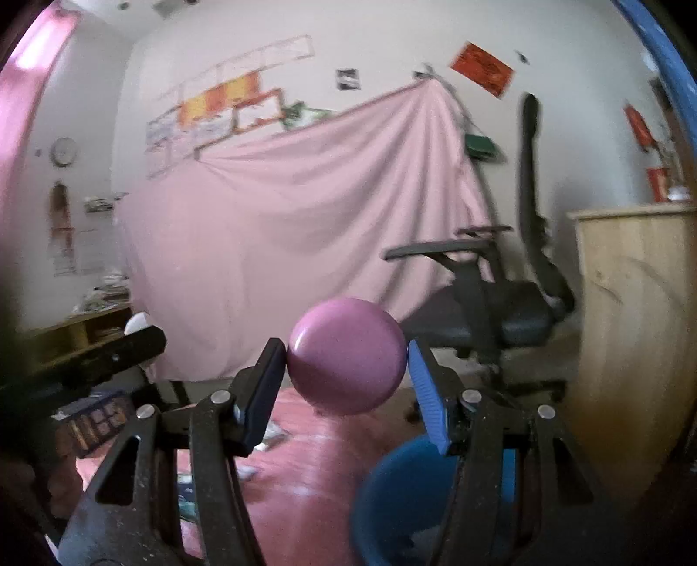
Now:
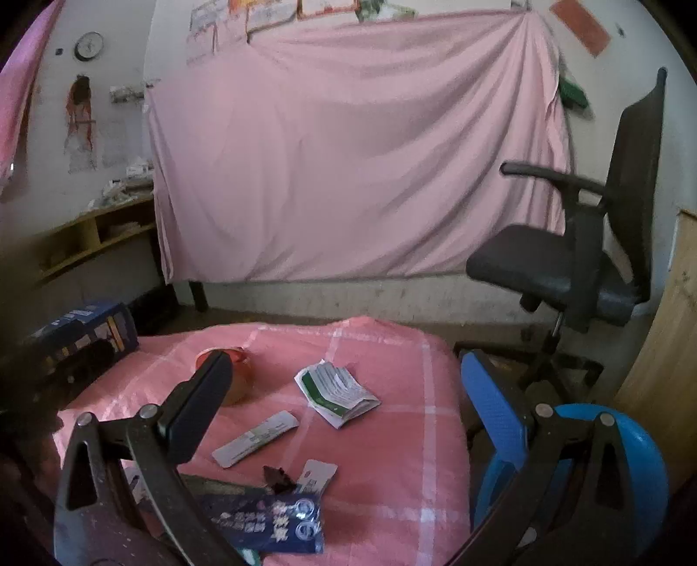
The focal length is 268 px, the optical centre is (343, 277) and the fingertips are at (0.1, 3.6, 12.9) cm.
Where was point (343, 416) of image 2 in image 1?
[266, 444]
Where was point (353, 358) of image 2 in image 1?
[279, 414]
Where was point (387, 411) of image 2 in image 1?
[292, 440]
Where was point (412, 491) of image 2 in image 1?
[297, 479]
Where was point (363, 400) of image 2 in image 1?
[279, 434]
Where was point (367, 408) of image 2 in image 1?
[280, 439]
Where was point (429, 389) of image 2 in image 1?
[323, 425]
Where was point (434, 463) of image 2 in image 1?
[314, 465]
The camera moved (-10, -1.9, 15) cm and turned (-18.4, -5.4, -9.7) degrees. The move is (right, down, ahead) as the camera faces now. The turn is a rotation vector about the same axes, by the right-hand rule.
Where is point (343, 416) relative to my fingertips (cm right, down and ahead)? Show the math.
Match in image 1: (266, 444)
Lens distortion: too large to triangulate
Depth by eye: about 19.5 cm
Right of the camera: about -0.1 cm
Down from the camera: about 11.2 cm
From the fingertips = (right, down, depth) - fingertips = (-0.1, 11.2, 19.5) - (0.1, 3.6, 12.9) = (-0.2, 7.6, 6.6) cm
Is that point where the fingertips would close? no
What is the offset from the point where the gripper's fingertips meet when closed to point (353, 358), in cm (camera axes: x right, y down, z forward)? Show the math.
Match in image 1: (279, 414)
Lens distortion: too large to triangulate
Depth by eye: about 27.8 cm
Right of the camera: about 1.1 cm
Down from the camera: about 8.7 cm
From the fingertips = (right, down, depth) - fingertips = (1.1, 8.7, 27.8) - (0.1, 3.6, 12.9) = (1.0, 5.1, 14.9) cm
Is that point where the fingertips would close? no
